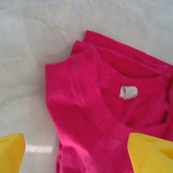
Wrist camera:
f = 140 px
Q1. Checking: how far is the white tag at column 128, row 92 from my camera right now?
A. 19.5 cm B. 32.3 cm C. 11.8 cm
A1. A

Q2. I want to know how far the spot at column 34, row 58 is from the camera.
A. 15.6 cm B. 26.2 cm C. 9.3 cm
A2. A

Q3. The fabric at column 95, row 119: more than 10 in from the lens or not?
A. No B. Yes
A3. A

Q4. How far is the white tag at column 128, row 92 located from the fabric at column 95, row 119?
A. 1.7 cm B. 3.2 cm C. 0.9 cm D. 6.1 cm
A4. D

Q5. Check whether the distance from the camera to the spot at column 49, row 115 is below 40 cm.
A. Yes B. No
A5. A

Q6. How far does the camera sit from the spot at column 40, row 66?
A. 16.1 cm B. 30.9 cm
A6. A

